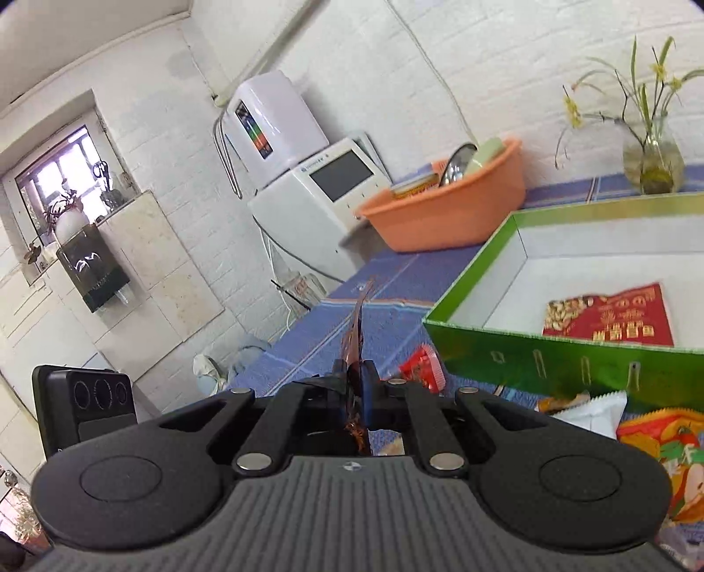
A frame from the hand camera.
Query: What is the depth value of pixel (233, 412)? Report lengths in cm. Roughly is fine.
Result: About 7 centimetres.
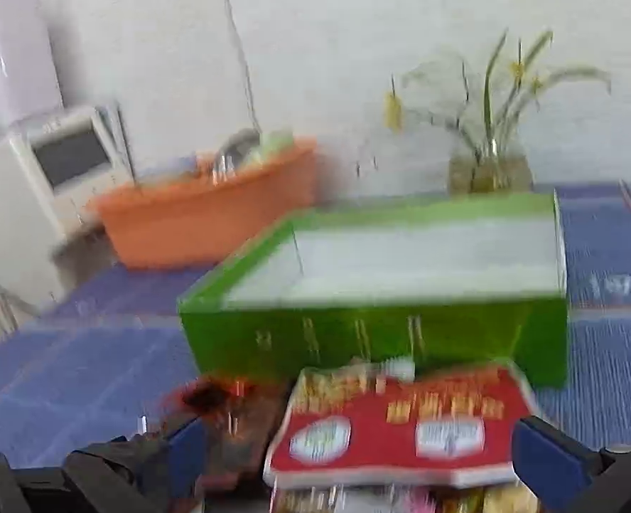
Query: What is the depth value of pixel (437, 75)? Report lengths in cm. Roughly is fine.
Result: About 72 centimetres.
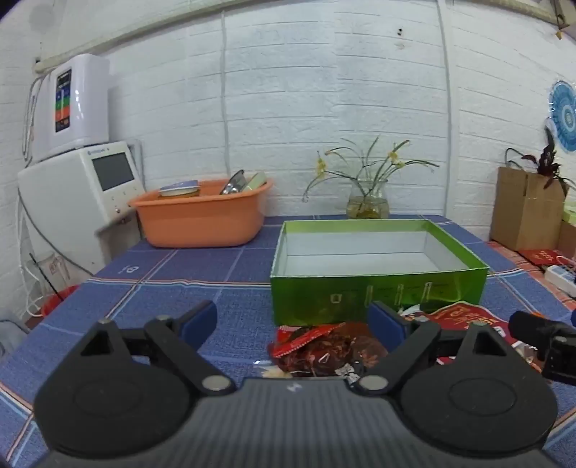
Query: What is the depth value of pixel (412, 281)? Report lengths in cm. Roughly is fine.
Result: About 28 centimetres.
